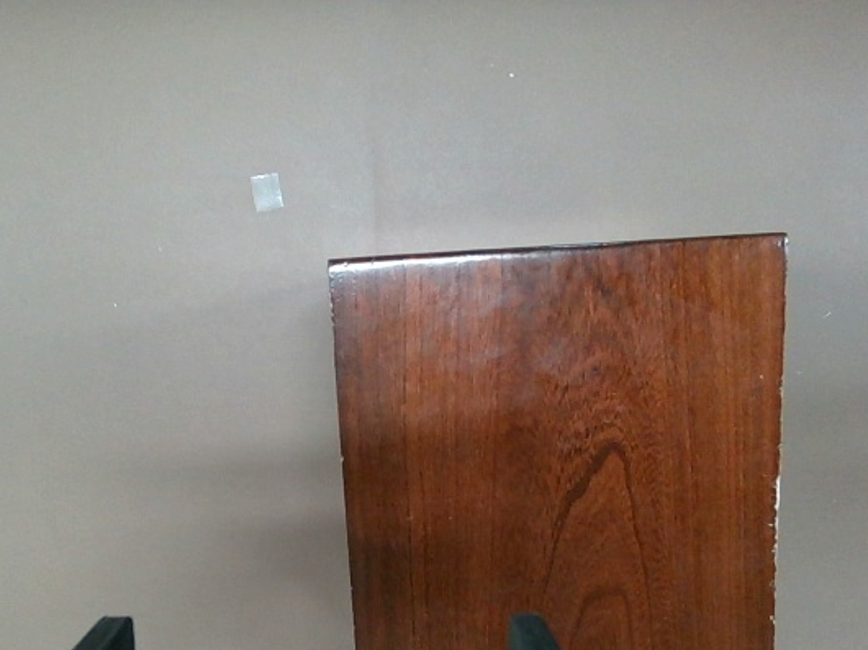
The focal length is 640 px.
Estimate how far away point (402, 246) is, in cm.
55.5
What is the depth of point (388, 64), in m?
0.533
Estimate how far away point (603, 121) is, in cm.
54.1
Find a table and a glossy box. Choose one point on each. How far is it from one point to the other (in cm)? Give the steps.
Table: pixel (46, 359), depth ≈ 56.8 cm
Glossy box: pixel (560, 490), depth ≈ 37.1 cm
Gap across the image ≈ 41.0 cm
Depth gap = 56.8 - 37.1 = 19.7 cm
Total distance = sqrt(gap across the image^2 + depth gap^2) = sqrt(41.0^2 + 19.7^2) = 45.5 cm
